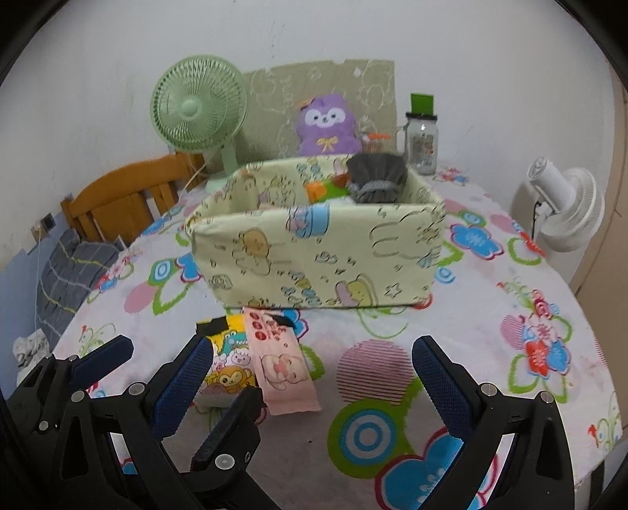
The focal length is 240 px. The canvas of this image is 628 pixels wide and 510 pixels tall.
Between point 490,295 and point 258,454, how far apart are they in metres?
0.25

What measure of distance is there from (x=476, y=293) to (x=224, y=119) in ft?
1.62

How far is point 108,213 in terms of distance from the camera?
2.424 feet

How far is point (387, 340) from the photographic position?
0.604 ft

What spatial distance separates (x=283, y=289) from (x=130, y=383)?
0.18 metres

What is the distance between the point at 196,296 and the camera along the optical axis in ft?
0.82

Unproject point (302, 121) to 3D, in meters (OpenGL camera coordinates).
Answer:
(-0.024, 0.347, -0.492)

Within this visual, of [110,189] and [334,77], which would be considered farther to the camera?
[110,189]

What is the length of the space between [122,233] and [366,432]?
3.676ft

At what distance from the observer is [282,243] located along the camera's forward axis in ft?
0.54

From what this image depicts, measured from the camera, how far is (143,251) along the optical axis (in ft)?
1.16

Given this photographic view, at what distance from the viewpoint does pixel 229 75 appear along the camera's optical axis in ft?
1.06

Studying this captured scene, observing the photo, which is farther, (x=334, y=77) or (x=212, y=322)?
(x=334, y=77)

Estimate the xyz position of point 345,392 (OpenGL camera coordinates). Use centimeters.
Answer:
(2.4, -8.9, -15.6)

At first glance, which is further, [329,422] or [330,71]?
[330,71]

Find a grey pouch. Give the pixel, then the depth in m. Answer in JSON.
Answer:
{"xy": [376, 176], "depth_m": 0.201}

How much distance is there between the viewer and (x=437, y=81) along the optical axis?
427mm

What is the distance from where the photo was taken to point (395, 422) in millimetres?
132
